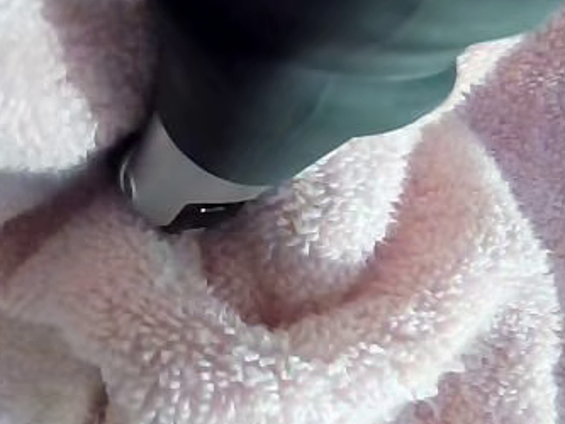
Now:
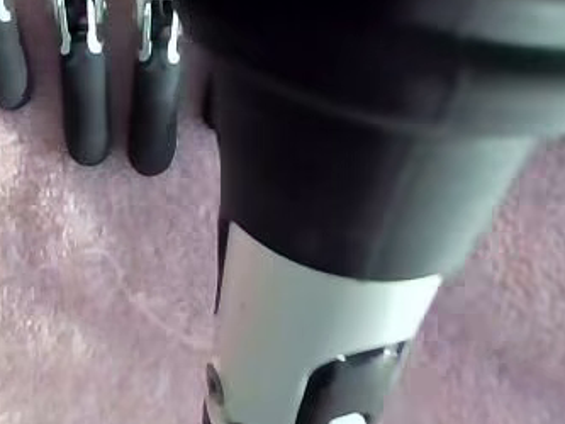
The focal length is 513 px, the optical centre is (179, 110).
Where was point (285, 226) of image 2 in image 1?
on the gripper
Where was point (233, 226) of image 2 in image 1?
on the gripper
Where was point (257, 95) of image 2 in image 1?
on the gripper
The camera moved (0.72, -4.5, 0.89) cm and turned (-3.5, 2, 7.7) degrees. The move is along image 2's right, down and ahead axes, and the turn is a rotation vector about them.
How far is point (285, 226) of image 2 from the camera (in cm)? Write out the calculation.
Same point in image 1: it moves with the camera, so can't triangulate
Depth by eye: about 6.2 cm
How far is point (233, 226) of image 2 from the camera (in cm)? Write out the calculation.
Same point in image 1: it moves with the camera, so can't triangulate
Depth by eye: about 7.0 cm
